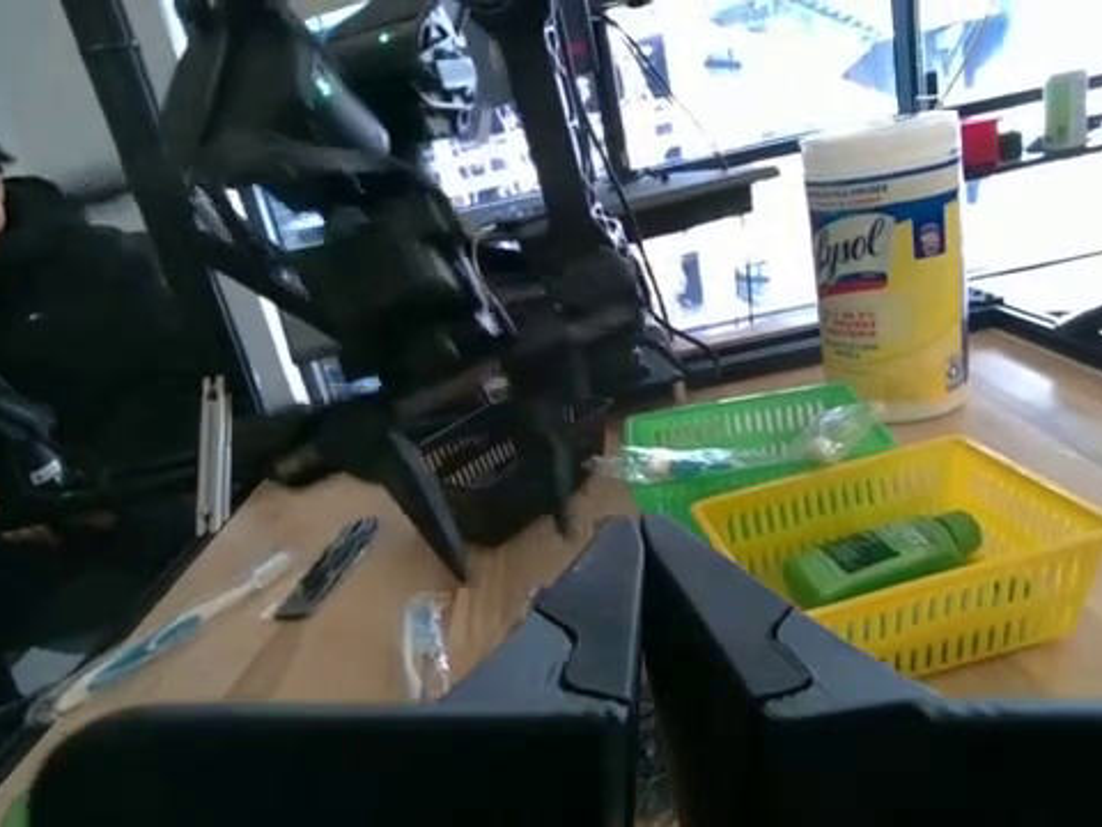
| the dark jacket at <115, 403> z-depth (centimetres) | 87.4 |
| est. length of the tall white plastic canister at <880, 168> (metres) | 0.209 |
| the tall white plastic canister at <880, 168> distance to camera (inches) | 19.5 |
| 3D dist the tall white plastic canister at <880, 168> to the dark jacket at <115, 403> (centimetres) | 84.9 |
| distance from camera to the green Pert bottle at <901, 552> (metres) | 0.362 |
